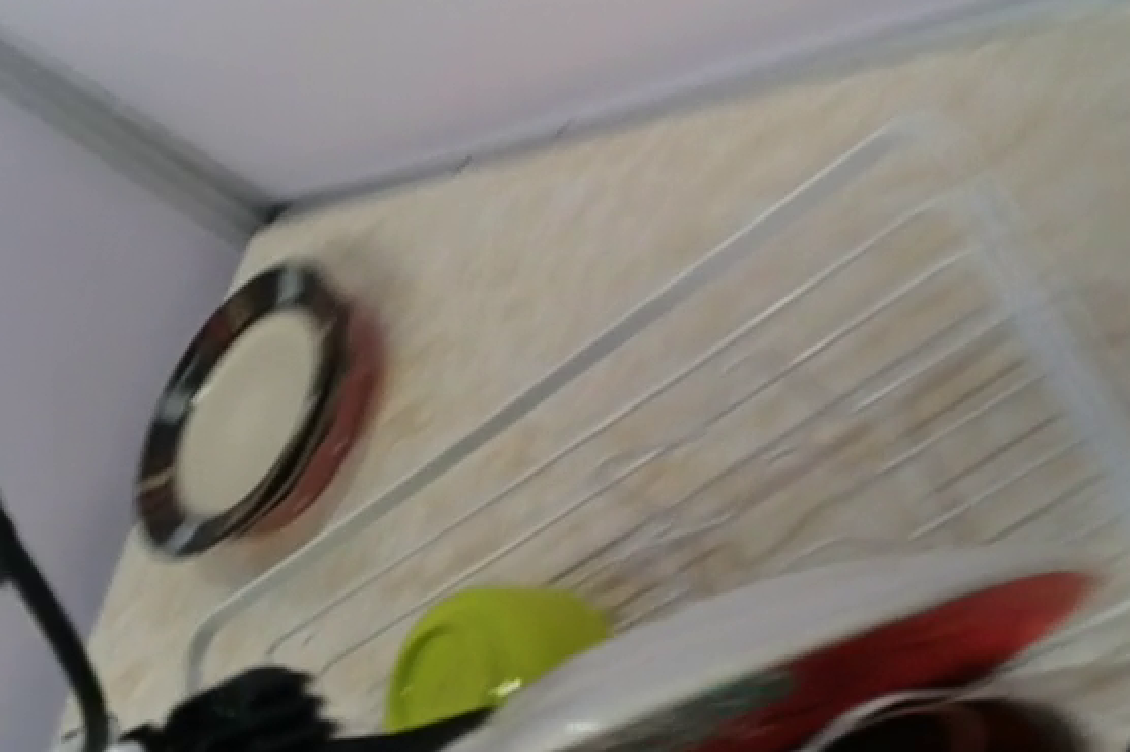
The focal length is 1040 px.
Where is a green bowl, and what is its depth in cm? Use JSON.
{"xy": [482, 645], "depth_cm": 39.1}
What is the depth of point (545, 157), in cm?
67.6
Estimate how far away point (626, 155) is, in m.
0.622
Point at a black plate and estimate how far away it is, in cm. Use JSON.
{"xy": [179, 533], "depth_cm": 65.8}
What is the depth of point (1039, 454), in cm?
37.2
